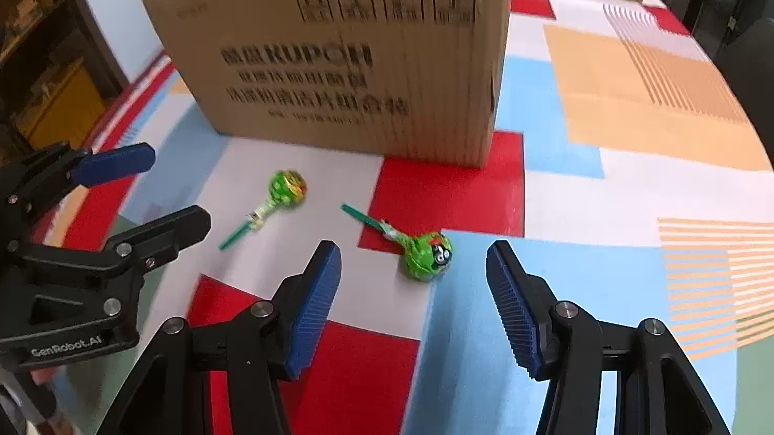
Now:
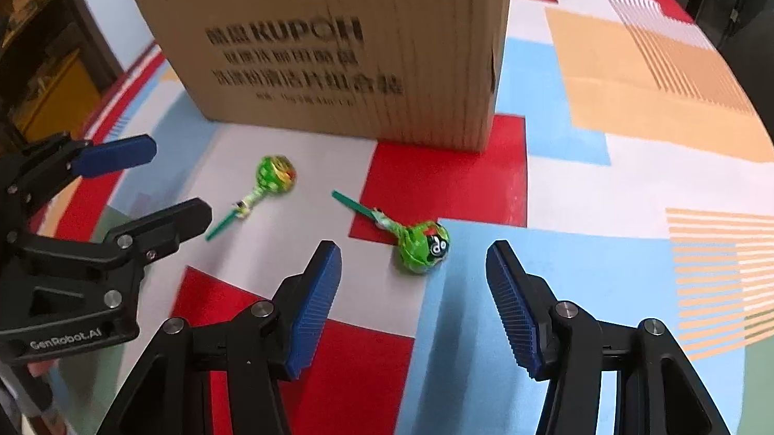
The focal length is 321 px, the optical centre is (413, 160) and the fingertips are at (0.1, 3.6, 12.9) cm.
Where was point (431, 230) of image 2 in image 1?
[436, 240]
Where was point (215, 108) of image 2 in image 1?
[227, 123]
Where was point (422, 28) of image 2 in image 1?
[427, 55]
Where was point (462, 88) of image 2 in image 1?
[463, 110]
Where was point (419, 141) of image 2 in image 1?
[424, 157]
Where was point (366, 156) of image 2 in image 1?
[373, 171]
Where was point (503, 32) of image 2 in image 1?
[502, 57]
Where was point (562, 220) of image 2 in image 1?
[559, 230]
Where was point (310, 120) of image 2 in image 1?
[320, 137]
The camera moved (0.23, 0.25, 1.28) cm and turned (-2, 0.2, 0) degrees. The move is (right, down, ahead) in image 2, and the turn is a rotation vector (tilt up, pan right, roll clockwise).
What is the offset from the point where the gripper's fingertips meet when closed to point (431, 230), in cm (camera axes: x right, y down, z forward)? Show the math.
Same point in image 1: (436, 240)
Lens distortion: small
With the camera's turn undone = (436, 240) rotated by (2, -0.2, 0) degrees = (435, 228)
Shift in x = 435 - 431 = 4 px, too small to triangulate
Estimated depth: about 14.4 cm
Right of the camera = (x - centre x) * depth / focal length = (431 - 413) * 14.4 / 321 = 0.8 cm
Down from the camera = (y - centre y) * depth / focal length = (230 - 160) * 14.4 / 321 = 3.1 cm
Offset = (right, down, depth) - fingertips = (0.8, 3.1, 14.4) - (0.1, 3.6, 12.9) = (0.7, -0.5, 1.5) cm
Between the fingers? no
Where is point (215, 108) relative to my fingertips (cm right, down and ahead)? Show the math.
Same point in image 1: (227, 123)
Lens distortion: too large to triangulate
Estimated depth: about 21.5 cm
Right of the camera: about -15.5 cm
Down from the camera: about -4.1 cm
Offset = (right, down, depth) - fingertips = (-15.5, -4.1, 21.5) - (0.1, 3.6, 12.9) = (-15.6, -7.7, 8.6) cm
Between the fingers? no
